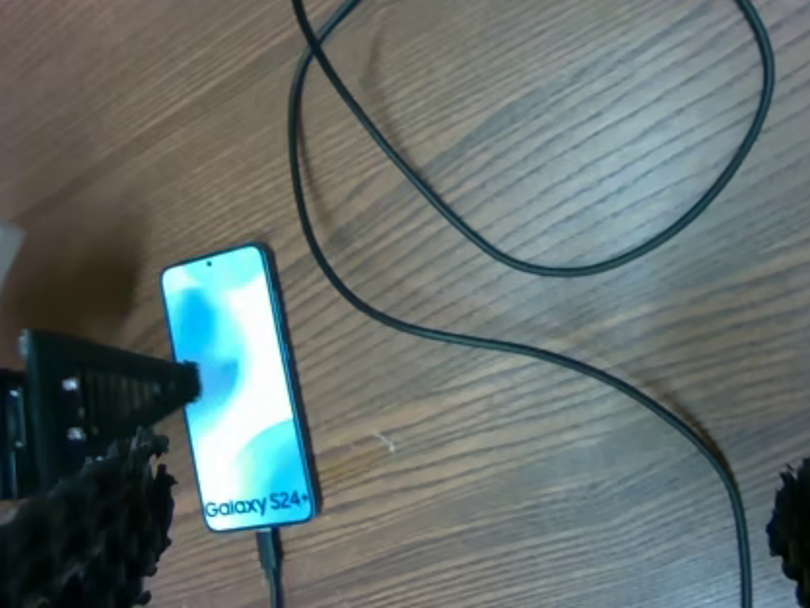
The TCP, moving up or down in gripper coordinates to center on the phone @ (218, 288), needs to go 9.6 centimeters down.
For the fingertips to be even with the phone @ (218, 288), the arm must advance 24.8 centimeters.
